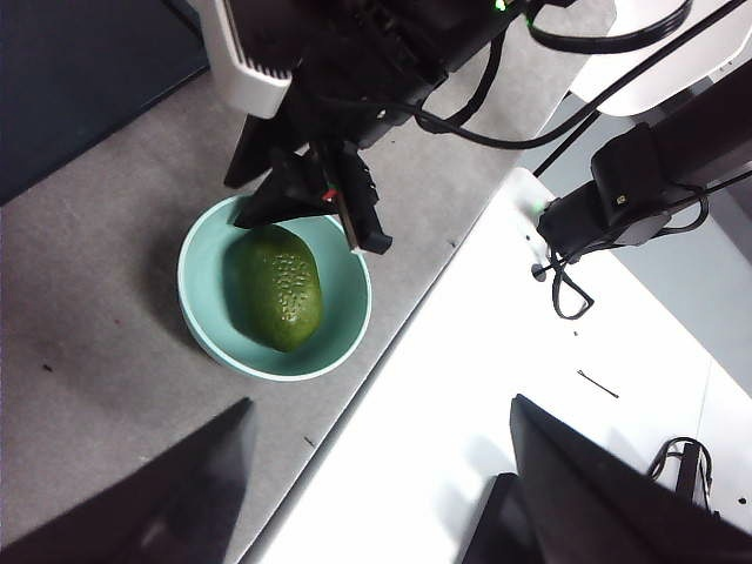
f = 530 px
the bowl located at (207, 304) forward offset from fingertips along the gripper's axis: 21.2 centimeters
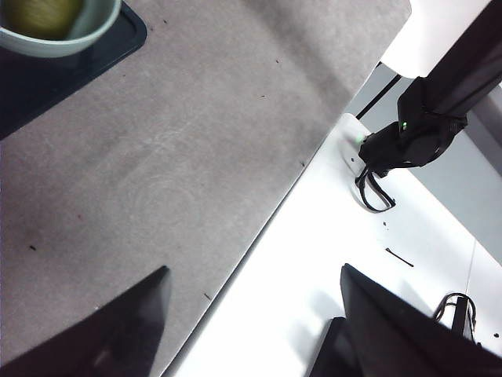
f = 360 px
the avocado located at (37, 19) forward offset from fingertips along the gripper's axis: 23.1 centimeters
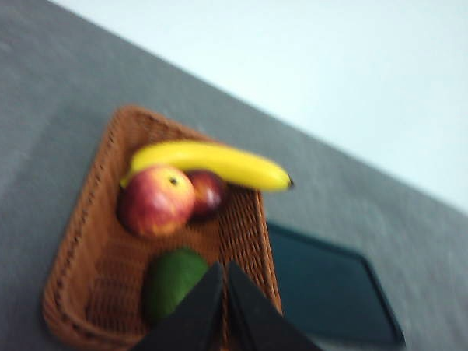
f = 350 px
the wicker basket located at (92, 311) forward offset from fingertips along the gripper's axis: 13.3 centimeters
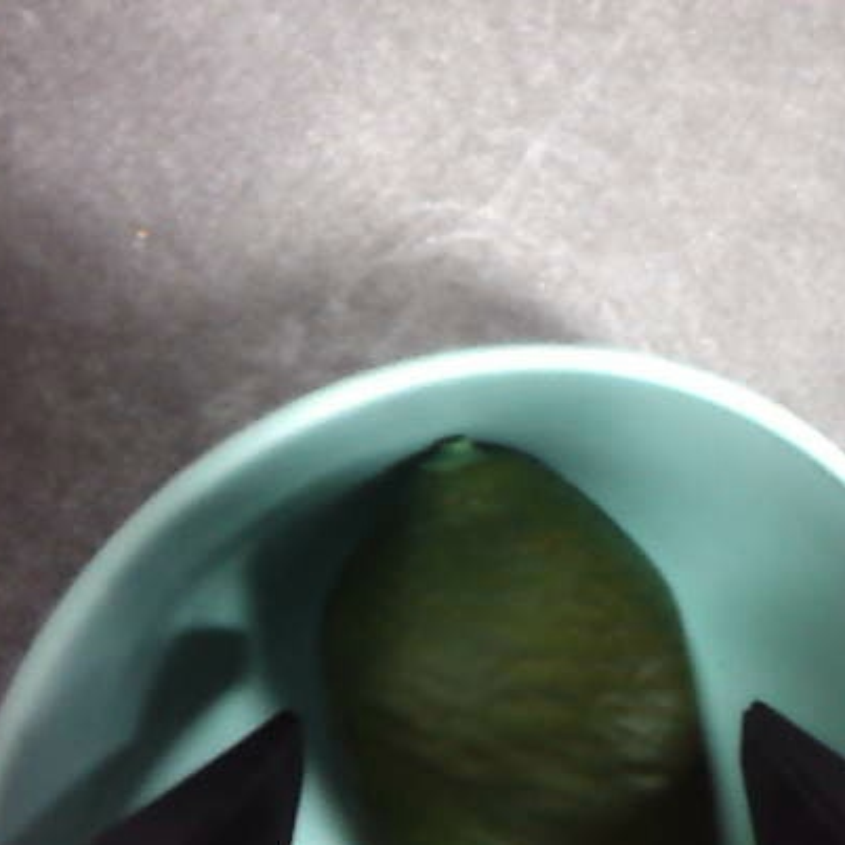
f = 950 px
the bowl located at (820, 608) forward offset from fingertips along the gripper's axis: 1.8 centimeters
